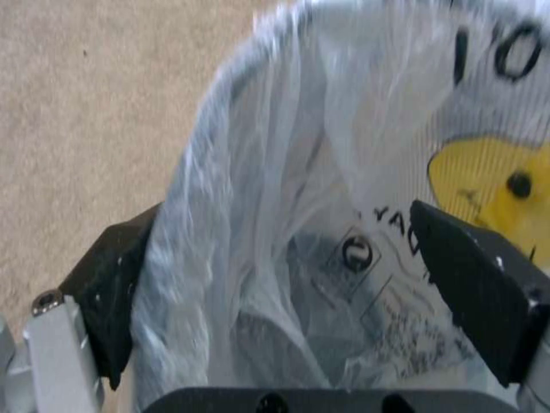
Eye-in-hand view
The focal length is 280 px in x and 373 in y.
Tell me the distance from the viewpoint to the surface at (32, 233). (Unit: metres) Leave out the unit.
0.309
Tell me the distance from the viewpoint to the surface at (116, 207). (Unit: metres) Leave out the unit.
0.331
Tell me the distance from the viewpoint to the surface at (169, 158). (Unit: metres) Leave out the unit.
0.357
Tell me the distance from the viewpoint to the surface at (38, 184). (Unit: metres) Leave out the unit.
0.324
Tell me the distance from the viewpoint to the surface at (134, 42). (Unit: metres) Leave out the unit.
0.395
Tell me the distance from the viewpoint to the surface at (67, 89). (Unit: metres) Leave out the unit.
0.360
